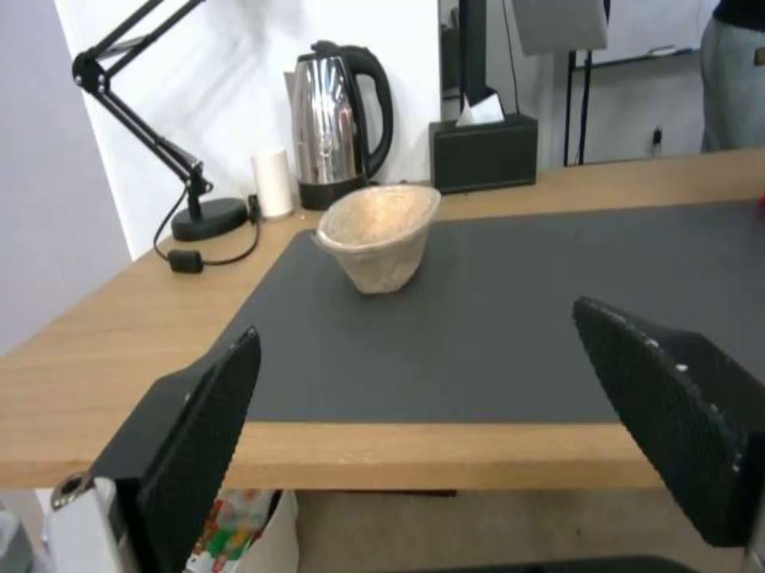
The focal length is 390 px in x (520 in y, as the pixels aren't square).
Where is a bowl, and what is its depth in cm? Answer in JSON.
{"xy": [383, 259], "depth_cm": 41.4}
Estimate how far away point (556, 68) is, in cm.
255.2
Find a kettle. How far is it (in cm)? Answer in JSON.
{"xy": [335, 161], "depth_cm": 75.6}
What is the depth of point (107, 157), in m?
0.93
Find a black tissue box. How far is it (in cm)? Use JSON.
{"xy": [490, 156], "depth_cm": 75.8}
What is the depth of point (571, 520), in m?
1.14
